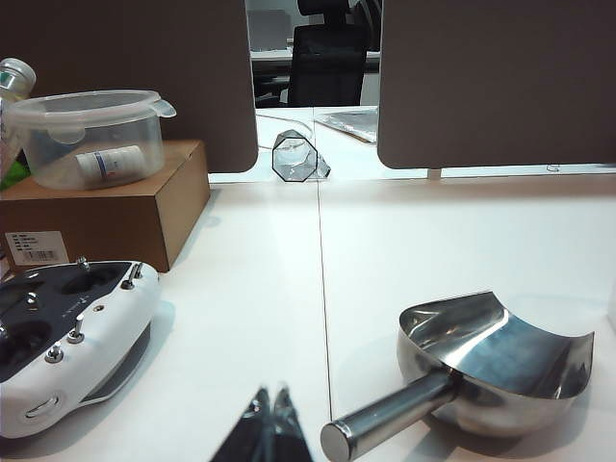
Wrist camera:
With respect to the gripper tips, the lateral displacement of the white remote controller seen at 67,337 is 5.8 inches to the left.
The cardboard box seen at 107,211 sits 12.3 inches from the gripper's fingertips.
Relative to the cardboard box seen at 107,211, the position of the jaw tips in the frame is lower.
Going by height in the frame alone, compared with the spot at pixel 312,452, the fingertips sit higher.
